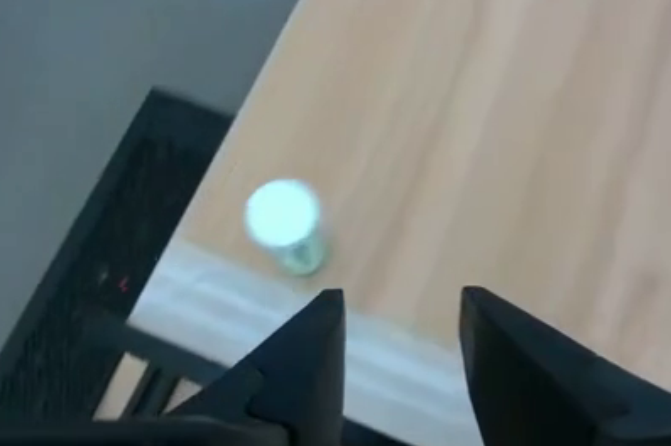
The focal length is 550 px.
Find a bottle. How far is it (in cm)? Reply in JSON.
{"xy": [284, 228], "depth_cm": 21.0}
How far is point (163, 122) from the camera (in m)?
0.714
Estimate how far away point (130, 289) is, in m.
0.650
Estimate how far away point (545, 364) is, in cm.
7.3
